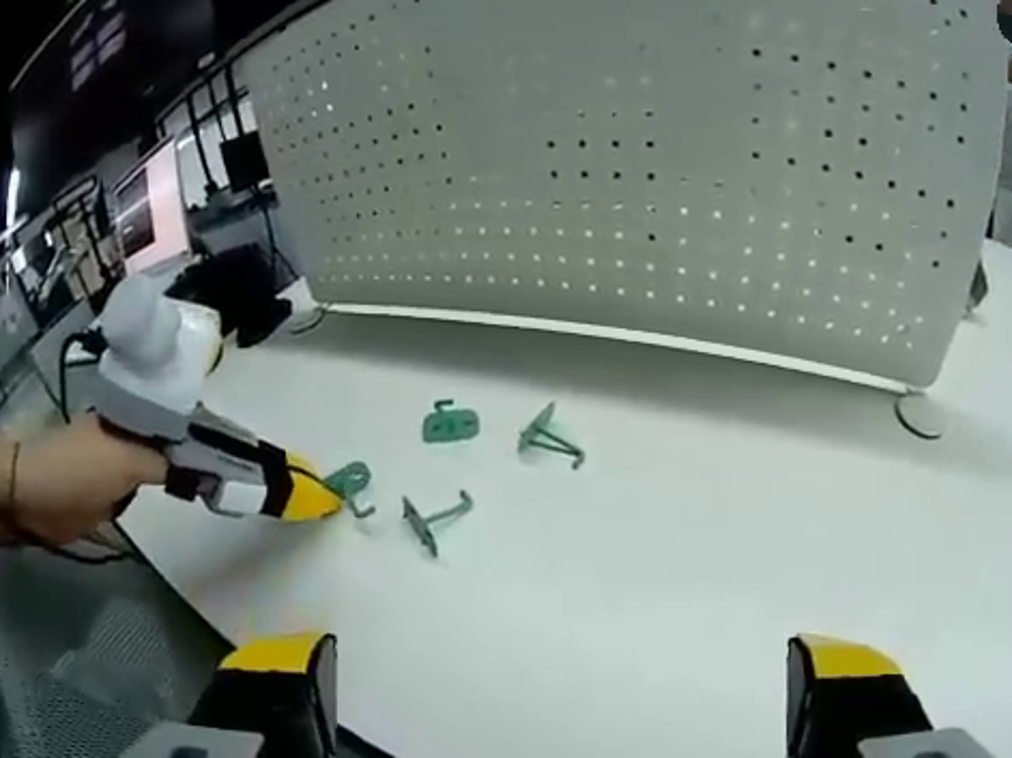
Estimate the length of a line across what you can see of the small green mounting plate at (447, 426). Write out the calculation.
Actual size ≈ 4.3 cm
Opposite edges: (424, 421), (478, 421)
Size in the image = 478 − 424 = 54 px
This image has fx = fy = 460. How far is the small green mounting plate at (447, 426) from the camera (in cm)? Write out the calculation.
Depth = focal length × actual size / size in the image = 460 × 4.3 / 54 = 36.6 cm
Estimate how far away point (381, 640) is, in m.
0.223
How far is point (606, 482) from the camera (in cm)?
29.2
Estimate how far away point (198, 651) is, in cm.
21.7
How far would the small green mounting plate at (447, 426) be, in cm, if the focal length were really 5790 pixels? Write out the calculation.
Depth = focal length × actual size / size in the image = 5790 × 4.3 / 54 = 461.1 cm
